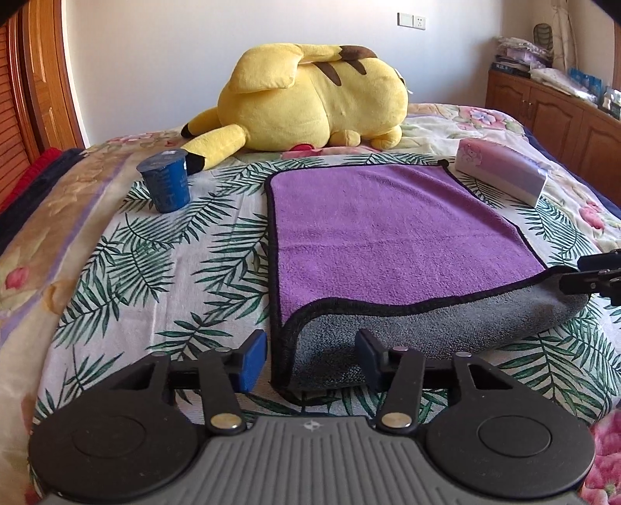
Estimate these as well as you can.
From where the camera stands, is the spot at (94, 178) or the spot at (519, 405) closer?
the spot at (519, 405)
Hey, which is nearer the camera, the spot at (255, 306) or the spot at (395, 81)?
the spot at (255, 306)
Work out how far the spot at (142, 349) is from the camera's viewpoint. Round it.
0.18 m
How much distance separates the camera from the spot at (314, 305)? Round it.
0.16 m
